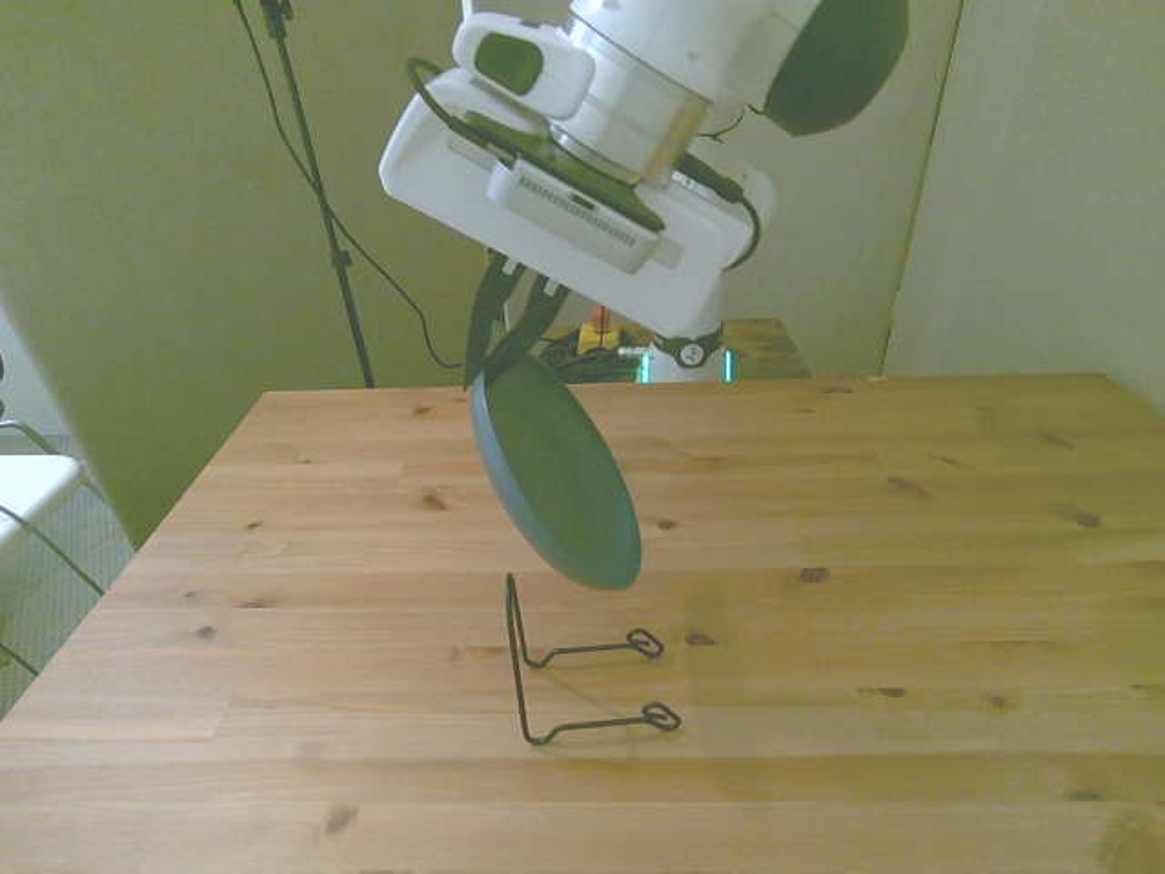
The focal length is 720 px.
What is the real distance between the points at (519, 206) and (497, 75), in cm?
6.9
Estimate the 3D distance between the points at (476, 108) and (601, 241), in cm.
9.6
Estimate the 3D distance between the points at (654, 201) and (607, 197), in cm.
2.6
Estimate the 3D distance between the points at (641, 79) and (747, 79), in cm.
11.3
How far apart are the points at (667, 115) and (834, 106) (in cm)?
12.5
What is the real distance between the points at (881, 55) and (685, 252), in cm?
15.0
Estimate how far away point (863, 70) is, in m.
0.396
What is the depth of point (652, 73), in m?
0.336
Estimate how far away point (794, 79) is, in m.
0.403
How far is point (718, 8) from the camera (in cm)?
32.5
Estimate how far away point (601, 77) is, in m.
0.340
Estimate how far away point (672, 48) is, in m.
0.332
